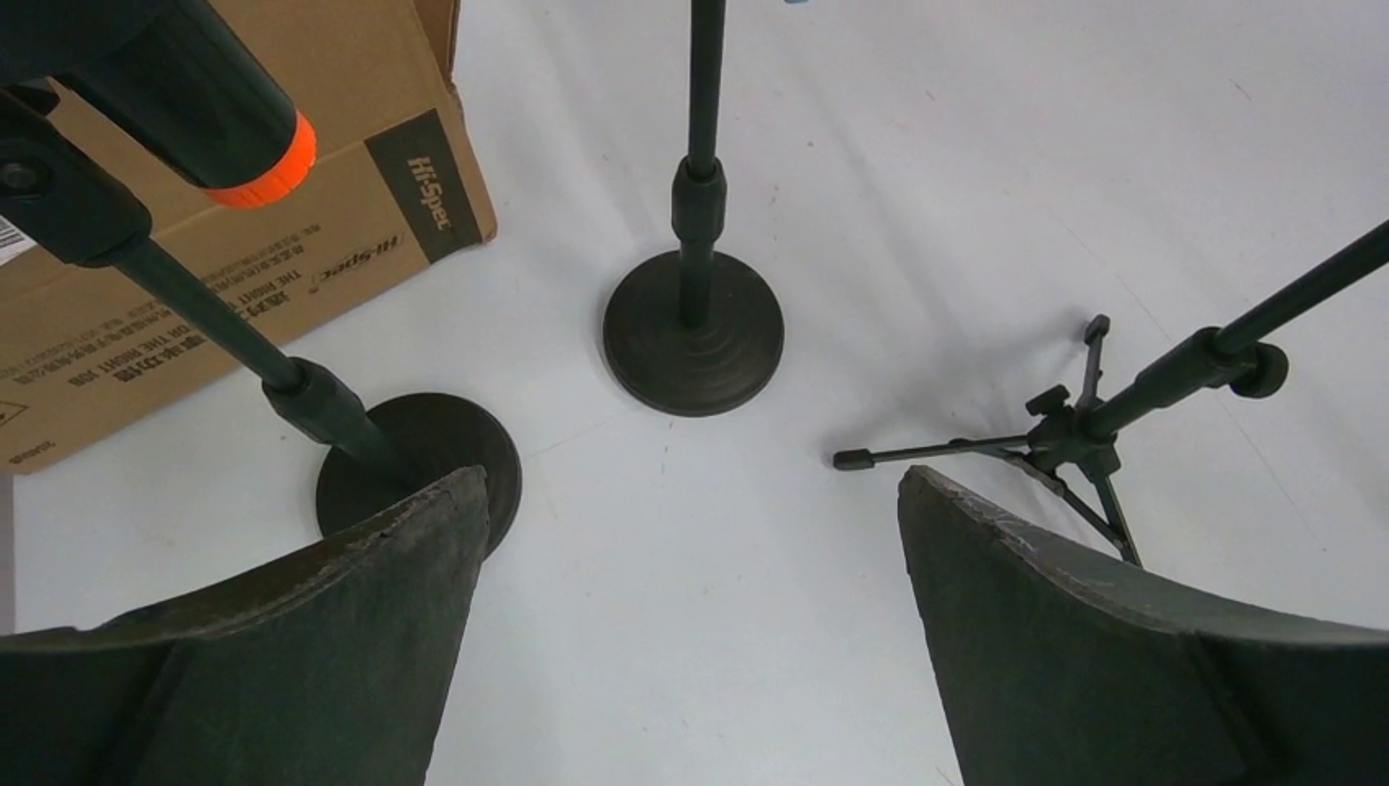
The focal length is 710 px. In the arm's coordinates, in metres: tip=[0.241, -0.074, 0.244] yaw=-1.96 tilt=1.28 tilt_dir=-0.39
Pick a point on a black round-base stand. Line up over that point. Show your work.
Black round-base stand: pixel (441, 429)
Where the gripper would land: (692, 614)
Offset right in the image ≈ -0.140 m
Offset up in the image ≈ 0.095 m
Image right, in the arm's axes = (cos(yaw), sin(yaw)) = (cos(-1.96), sin(-1.96)) = (-0.379, -0.925)
Image up, in the arm's axes = (-sin(yaw), cos(yaw)) = (0.925, -0.379)
Move = offset right × image right + offset up × image up = -0.140 × (-0.379, -0.925) + 0.095 × (0.925, -0.379) = (0.141, 0.093) m
Goal = tip + move = (0.241, -0.074) + (0.141, 0.093) = (0.382, 0.019) m
Distance to move = √(0.141² + 0.093²) = 0.169 m
Lined up already (within 0.02 m)? 0.169 ≥ 0.02, so no
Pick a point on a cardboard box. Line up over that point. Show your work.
Cardboard box: pixel (104, 359)
Where the gripper would land: (692, 614)
Offset right in the image ≈ -0.292 m
Offset up in the image ≈ 0.111 m
Image right, in the arm's axes = (cos(yaw), sin(yaw)) = (cos(-1.96), sin(-1.96)) = (-0.379, -0.925)
Image up, in the arm's axes = (-sin(yaw), cos(yaw)) = (0.925, -0.379)
Move = offset right × image right + offset up × image up = -0.292 × (-0.379, -0.925) + 0.111 × (0.925, -0.379) = (0.213, 0.228) m
Goal = tip + move = (0.241, -0.074) + (0.213, 0.228) = (0.454, 0.154) m
Distance to move = √(0.213² + 0.228²) = 0.312 m
Lined up already (within 0.02 m)? 0.312 ≥ 0.02, so no
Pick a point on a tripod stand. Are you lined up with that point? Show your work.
Tripod stand: pixel (1222, 359)
Where the gripper would land: (692, 614)
Offset right in the image ≈ 0.195 m
Offset up in the image ≈ 0.072 m
Image right, in the arm's axes = (cos(yaw), sin(yaw)) = (cos(-1.96), sin(-1.96)) = (-0.379, -0.925)
Image up, in the arm's axes = (-sin(yaw), cos(yaw)) = (0.925, -0.379)
Move = offset right × image right + offset up × image up = 0.195 × (-0.379, -0.925) + 0.072 × (0.925, -0.379) = (-0.007, -0.208) m
Goal = tip + move = (0.241, -0.074) + (-0.007, -0.208) = (0.234, -0.282) m
Distance to move = √((-0.007)² + (-0.208)²) = 0.208 m
Lined up (within 0.02 m)? 0.208 ≥ 0.02, so no
